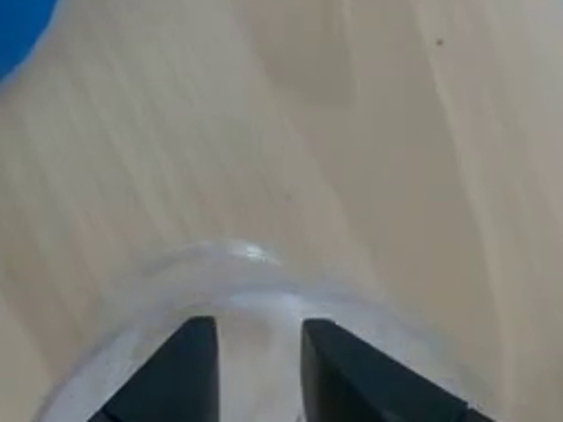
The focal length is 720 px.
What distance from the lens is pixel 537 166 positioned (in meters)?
0.196

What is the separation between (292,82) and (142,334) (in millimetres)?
75

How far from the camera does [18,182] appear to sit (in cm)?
17.2

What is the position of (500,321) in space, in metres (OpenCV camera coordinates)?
(0.057, 0.029, 0.196)

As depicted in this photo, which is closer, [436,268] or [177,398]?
[177,398]

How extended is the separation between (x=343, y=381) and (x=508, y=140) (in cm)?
12.4

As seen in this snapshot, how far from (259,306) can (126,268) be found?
35 mm

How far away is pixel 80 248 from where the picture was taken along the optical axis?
0.576ft

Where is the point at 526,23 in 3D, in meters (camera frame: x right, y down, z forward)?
(0.063, -0.049, 0.194)

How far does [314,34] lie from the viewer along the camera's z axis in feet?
0.610

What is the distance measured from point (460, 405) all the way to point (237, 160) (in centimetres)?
11.3

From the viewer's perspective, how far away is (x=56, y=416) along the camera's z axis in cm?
18.3

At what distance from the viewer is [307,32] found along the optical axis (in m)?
0.185

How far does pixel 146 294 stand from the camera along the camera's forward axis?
0.588ft

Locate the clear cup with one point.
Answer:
[235,303]

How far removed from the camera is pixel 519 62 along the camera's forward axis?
19.4 centimetres
